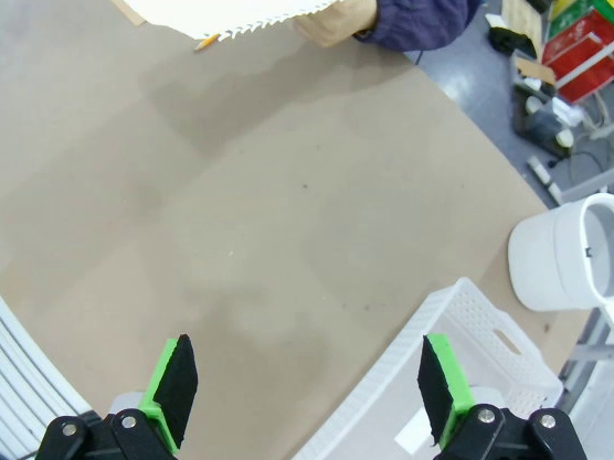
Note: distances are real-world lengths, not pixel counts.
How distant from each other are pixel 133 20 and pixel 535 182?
1699 mm

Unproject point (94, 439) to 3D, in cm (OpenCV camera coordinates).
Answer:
(-5.5, 5.3, 8.3)

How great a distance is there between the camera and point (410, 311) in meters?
0.45

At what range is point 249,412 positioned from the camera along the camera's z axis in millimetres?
389

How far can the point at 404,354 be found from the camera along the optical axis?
372mm

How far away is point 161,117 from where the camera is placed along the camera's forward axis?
0.43 metres

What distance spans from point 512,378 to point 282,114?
44.8 centimetres

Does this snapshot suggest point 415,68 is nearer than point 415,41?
No

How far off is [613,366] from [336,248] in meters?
1.72

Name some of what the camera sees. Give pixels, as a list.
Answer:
- white basket (447,323)

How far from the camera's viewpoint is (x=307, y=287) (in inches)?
16.89

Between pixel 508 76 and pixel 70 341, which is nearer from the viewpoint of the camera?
pixel 70 341

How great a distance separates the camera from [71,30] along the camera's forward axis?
0.43m

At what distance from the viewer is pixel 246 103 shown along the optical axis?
1.499 feet

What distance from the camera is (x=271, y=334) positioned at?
1.346ft

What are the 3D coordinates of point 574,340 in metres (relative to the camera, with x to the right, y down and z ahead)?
(0.402, 0.166, 0.495)

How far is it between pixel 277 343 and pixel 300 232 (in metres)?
0.12

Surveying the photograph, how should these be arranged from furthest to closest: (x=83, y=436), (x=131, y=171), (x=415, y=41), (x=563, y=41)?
(x=563, y=41) > (x=415, y=41) > (x=131, y=171) > (x=83, y=436)
